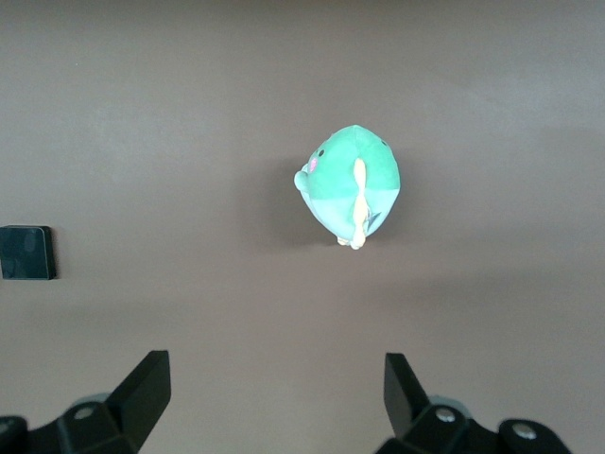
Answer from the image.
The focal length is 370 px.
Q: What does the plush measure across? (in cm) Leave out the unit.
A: 11.2
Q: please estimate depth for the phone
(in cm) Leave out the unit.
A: 55.5
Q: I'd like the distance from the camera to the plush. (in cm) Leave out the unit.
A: 37.5
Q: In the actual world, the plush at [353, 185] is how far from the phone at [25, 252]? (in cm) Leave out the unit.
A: 51.8
